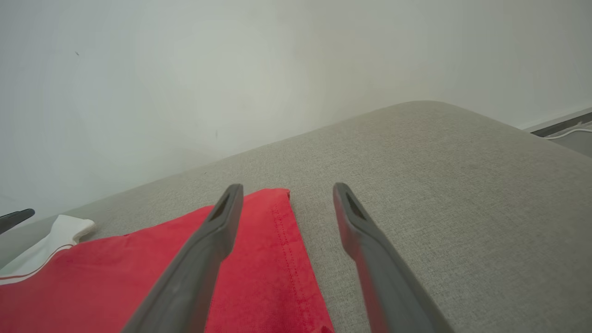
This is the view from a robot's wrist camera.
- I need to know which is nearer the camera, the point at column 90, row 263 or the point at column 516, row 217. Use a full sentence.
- Weighing the point at column 90, row 263 against the point at column 516, row 217 for camera distance, the nearer is the point at column 516, row 217.
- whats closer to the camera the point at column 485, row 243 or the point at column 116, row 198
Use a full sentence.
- Of the point at column 485, row 243 and the point at column 116, row 198, nearest the camera position is the point at column 485, row 243.
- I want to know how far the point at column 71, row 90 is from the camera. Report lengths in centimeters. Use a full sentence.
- The point at column 71, row 90 is at a depth of 42.5 centimetres.
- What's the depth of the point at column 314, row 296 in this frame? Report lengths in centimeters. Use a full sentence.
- The camera is separated from the point at column 314, row 296 by 15.4 centimetres.
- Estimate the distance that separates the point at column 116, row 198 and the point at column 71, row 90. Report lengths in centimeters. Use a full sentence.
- The point at column 116, row 198 and the point at column 71, row 90 are 26.3 centimetres apart.
